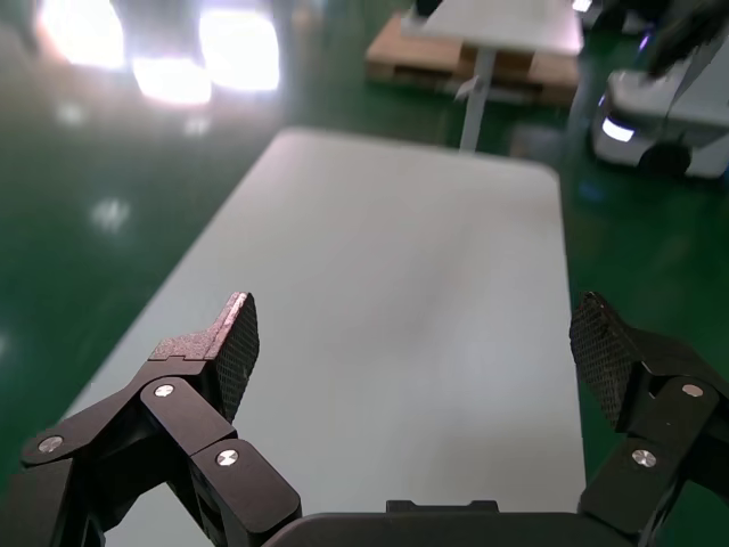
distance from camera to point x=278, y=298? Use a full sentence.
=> From the viewpoint of this photo, point x=278, y=298 is 68.2 centimetres away.
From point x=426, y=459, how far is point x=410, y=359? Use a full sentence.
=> In the real scene, point x=426, y=459 and point x=410, y=359 are separated by 13.4 centimetres, point to point.
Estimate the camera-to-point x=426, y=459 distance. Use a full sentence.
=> The estimated depth of point x=426, y=459 from the camera is 54.8 centimetres.
